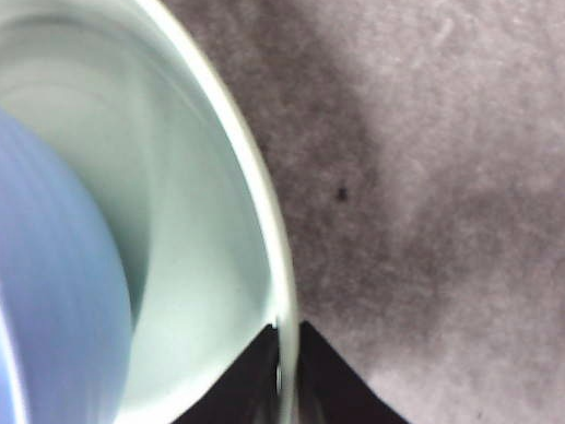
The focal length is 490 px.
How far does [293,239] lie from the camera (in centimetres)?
13.2

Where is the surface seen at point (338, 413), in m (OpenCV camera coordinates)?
(0.009, 0.033, 0.079)

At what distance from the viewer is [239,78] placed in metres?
0.132

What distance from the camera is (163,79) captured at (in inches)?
5.53

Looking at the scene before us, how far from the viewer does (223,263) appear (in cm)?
14.1

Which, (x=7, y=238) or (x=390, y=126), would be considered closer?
(x=7, y=238)

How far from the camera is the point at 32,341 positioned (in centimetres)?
9.2

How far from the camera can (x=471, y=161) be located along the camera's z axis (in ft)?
0.364

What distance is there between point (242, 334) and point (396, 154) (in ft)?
0.217

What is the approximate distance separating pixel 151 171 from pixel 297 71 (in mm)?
53

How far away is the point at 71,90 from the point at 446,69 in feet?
0.361

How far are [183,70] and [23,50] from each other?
58 mm

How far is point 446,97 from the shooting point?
4.39 inches

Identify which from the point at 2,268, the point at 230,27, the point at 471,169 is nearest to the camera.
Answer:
the point at 2,268

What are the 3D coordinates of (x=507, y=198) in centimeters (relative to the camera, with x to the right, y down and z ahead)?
(5.0, -0.3, 10.9)

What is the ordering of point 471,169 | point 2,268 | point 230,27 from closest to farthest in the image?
point 2,268 → point 471,169 → point 230,27

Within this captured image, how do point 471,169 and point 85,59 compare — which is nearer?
point 471,169

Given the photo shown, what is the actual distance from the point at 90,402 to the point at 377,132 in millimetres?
90

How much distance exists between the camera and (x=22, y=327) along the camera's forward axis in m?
0.091

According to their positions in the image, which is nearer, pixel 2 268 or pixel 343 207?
pixel 2 268

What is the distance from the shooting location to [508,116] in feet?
0.350

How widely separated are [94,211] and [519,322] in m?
0.111

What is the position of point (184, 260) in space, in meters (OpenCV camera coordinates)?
(-0.029, 0.014, 0.146)
